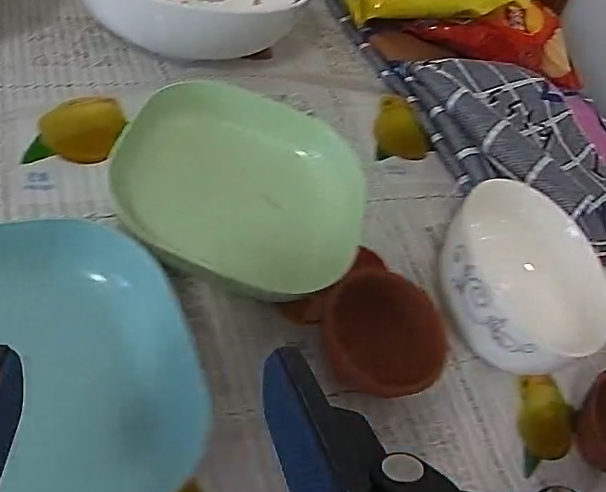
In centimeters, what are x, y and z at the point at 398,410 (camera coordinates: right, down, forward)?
(5.5, 8.7, 29.7)

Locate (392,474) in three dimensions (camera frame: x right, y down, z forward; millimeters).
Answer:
(15, 35, 83)

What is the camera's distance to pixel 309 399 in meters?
0.101

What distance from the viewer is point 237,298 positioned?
30.0 cm

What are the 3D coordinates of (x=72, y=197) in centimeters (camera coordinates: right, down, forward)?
(-12.8, -2.7, 29.9)

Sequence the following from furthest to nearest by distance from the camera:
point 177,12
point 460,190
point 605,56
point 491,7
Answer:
point 605,56 → point 491,7 → point 460,190 → point 177,12

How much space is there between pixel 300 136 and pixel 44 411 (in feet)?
0.781

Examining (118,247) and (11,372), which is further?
(118,247)

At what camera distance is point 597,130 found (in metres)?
0.511

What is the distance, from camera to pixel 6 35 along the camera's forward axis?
363 millimetres

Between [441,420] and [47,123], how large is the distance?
0.288 metres

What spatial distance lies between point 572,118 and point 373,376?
0.366 metres

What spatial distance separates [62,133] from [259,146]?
0.130 m

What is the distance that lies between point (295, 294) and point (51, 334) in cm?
11.9

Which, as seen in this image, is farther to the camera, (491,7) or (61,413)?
(491,7)

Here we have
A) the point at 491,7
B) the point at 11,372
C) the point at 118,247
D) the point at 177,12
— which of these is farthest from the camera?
the point at 491,7

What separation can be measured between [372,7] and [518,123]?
16.8 cm

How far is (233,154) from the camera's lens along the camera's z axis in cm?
36.2

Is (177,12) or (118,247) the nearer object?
(118,247)

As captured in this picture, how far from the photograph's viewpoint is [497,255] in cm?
36.5

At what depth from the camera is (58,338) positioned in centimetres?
23.8

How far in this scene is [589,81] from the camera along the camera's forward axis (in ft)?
2.293

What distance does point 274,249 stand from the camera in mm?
329
